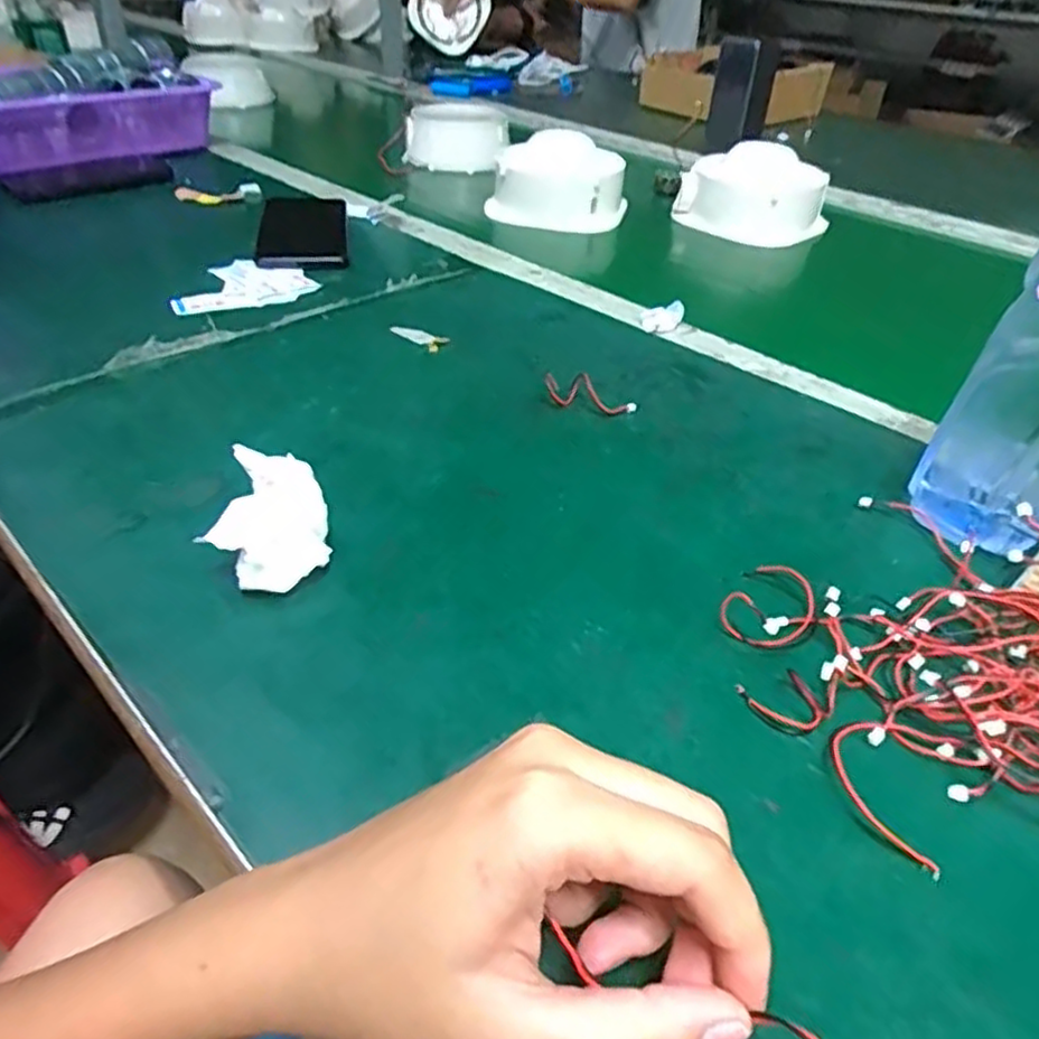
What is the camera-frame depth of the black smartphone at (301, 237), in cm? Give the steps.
Edge pixels: (257, 233), (347, 233)
Physical size across the view ≈ 7.8 cm
Size in the image = 347 − 257 = 90 px
Focal length ≈ 740 px
Distance = focal length × physical size / size in the image = 740 × 7.8 / 90 = 64.1 cm
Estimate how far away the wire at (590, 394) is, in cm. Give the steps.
Edge pixels: (545, 387), (636, 404)
Physical size across the view ≈ 5.5 cm
Size in the image = √((636 − 545)² + (404 − 387)²) = 93 px
Distance = focal length × physical size / size in the image = 740 × 5.5 / 93 = 43.8 cm
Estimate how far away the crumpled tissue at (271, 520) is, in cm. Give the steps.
Edge pixels: (242, 445), (242, 591)
Physical size across the view ≈ 6.3 cm
Size in the image = 591 − 445 = 146 px
Distance = focal length × physical size / size in the image = 740 × 6.3 / 146 = 31.9 cm
